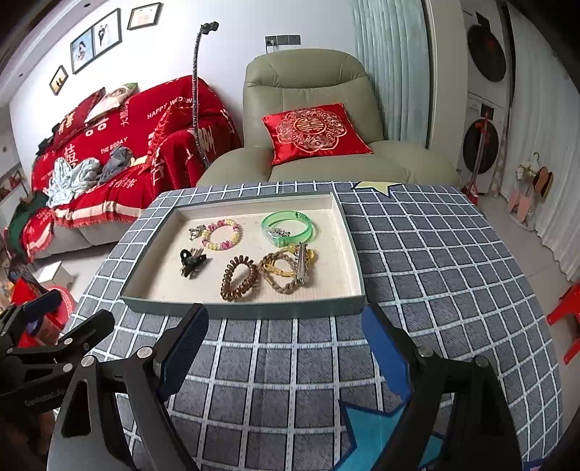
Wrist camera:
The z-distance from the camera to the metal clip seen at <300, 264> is 10.3 inches.
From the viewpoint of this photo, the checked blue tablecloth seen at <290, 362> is 7.5 inches away.
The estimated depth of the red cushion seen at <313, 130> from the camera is 33.2 inches.
